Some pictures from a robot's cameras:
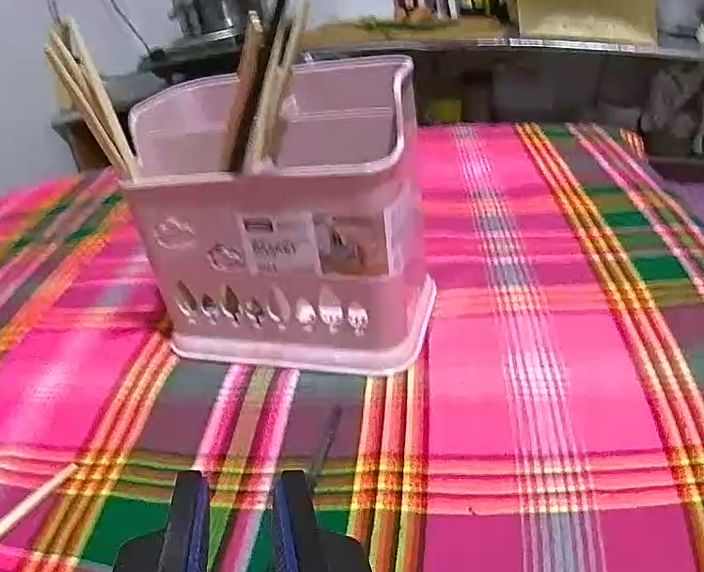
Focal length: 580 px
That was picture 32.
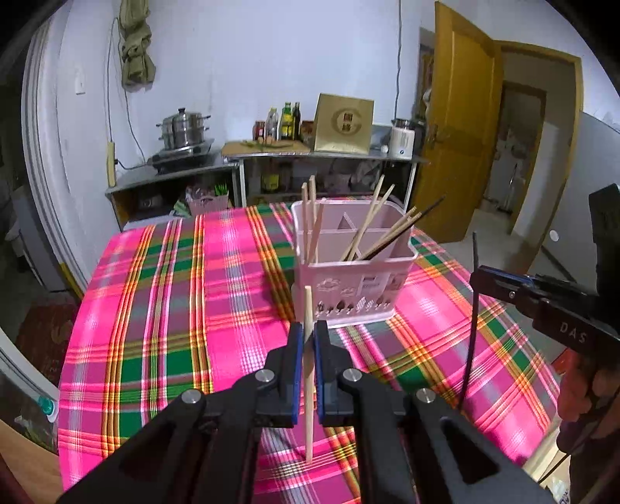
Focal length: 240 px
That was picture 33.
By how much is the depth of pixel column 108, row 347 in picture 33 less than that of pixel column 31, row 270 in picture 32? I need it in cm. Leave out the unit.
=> 21.4
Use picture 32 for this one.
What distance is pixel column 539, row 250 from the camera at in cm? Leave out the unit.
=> 38.2
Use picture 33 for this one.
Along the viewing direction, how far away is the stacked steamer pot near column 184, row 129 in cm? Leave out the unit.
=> 95.1
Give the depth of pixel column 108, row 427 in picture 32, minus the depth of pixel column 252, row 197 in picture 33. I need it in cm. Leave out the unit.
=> -119.4
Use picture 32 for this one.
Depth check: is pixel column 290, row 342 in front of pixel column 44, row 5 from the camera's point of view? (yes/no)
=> yes
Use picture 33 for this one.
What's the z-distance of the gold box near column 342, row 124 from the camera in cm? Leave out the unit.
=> 102.6
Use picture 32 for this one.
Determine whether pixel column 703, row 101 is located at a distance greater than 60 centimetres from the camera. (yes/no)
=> yes
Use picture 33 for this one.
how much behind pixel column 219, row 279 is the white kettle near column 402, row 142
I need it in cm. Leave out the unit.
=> 75.9
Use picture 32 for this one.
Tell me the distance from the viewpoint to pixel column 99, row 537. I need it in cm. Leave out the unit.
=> 21.6
